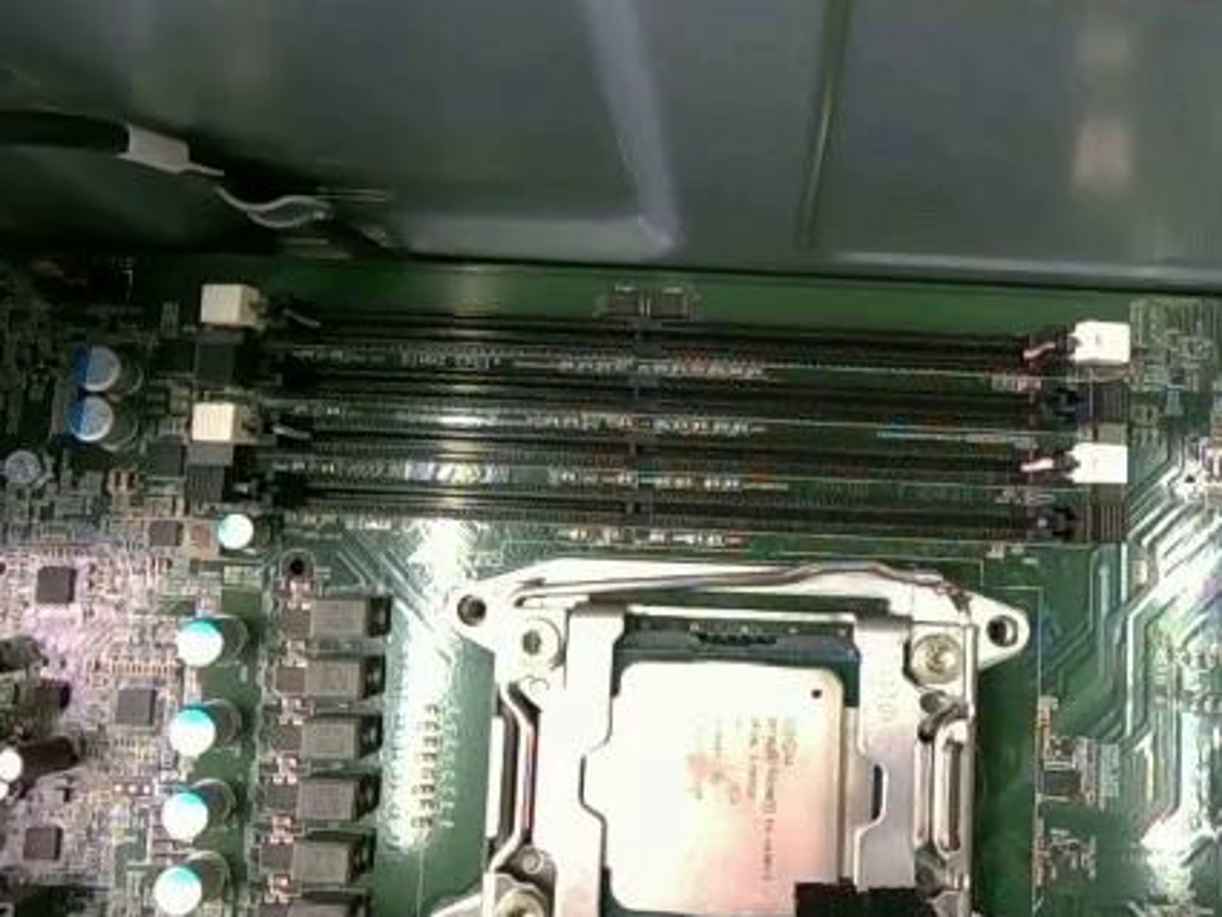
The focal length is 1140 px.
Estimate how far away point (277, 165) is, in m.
0.175
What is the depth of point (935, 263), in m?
0.201
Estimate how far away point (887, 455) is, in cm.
20.3
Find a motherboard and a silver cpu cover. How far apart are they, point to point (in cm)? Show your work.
Motherboard: pixel (395, 659), depth ~ 20.1 cm
Silver cpu cover: pixel (671, 783), depth ~ 19.2 cm
Difference across the image ~ 5.3 cm
Depth difference = 20.1 - 19.2 = 0.9 cm
Straight-line distance = sqrt(difference across the image**2 + depth difference**2) = sqrt(5.3**2 + 0.9**2) = 5.4 cm
